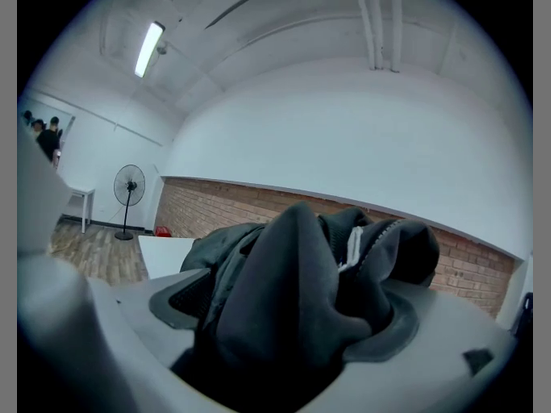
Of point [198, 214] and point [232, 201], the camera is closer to point [232, 201].
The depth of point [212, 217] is 113.9 cm.
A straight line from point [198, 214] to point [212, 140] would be 87.8 cm long.
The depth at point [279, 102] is 88.2 cm.
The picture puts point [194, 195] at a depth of 137.8 cm.
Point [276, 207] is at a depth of 83.9 cm.
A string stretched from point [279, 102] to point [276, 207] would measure 94.4 cm.
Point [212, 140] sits 123.3 cm from the camera.
